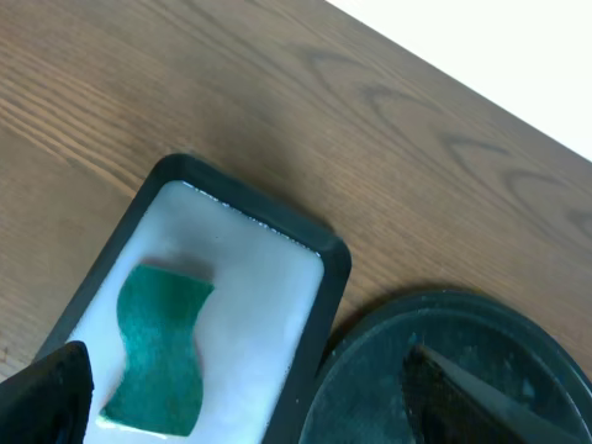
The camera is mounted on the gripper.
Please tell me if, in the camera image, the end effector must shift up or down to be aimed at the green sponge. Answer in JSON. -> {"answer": "down"}
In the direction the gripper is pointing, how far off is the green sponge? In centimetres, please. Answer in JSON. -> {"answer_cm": 12.9}
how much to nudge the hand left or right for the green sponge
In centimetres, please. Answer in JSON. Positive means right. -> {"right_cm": -6.2}
